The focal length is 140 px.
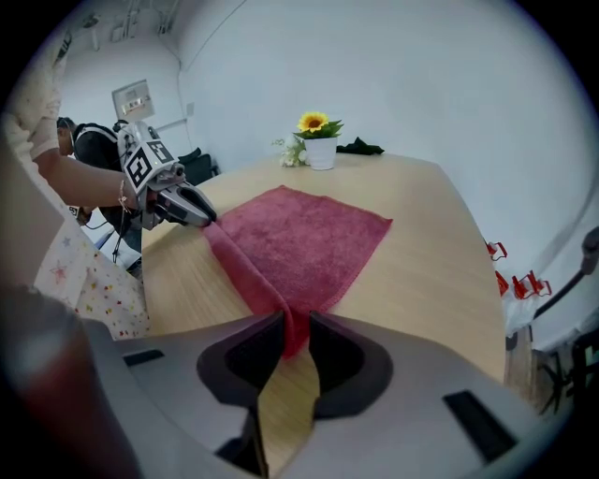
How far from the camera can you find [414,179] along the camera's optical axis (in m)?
0.323

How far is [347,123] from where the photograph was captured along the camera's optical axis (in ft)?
2.041

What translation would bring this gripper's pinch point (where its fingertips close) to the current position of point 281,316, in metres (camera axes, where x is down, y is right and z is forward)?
(0.002, -0.006, -0.009)

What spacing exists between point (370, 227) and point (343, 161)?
1.442ft

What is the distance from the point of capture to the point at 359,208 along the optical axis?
0.233m

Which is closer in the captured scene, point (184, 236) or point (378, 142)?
point (184, 236)

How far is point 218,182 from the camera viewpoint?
523mm

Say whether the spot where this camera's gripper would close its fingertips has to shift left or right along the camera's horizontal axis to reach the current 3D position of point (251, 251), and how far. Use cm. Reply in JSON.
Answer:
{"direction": "left", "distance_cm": 5.6}

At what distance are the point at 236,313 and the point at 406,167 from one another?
24.94 inches

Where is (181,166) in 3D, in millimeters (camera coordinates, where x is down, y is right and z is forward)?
(-148, -227, 209)

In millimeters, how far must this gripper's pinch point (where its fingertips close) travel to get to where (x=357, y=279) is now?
75

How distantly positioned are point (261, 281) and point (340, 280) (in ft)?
0.274

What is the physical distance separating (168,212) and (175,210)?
18mm

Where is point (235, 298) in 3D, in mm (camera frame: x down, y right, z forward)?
(59, -65, 135)

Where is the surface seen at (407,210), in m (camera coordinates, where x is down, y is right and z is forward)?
(-0.055, 0.193, 0.211)

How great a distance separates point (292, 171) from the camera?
1.495 ft

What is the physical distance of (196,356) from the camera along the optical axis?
1.54 inches

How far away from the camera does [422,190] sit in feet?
0.874

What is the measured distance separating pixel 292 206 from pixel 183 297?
0.224m

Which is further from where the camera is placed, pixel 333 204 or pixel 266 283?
pixel 333 204

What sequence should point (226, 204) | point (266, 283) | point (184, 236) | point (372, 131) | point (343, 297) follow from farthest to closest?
1. point (372, 131)
2. point (226, 204)
3. point (184, 236)
4. point (266, 283)
5. point (343, 297)

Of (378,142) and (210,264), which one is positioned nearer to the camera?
(210,264)

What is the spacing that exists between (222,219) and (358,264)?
0.261 meters

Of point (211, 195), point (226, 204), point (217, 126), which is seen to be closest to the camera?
point (226, 204)

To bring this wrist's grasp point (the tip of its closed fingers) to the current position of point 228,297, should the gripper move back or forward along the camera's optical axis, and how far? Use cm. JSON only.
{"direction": "forward", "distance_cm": 3.1}

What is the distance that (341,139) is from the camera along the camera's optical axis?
2.321 feet

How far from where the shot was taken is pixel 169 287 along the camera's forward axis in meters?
0.152
